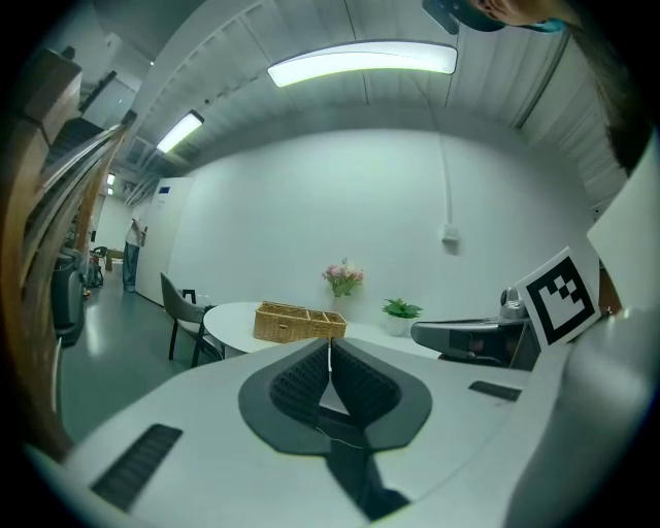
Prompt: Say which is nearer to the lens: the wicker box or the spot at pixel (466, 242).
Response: The wicker box.

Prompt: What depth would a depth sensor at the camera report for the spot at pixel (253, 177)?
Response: I'd estimate 1342 mm.

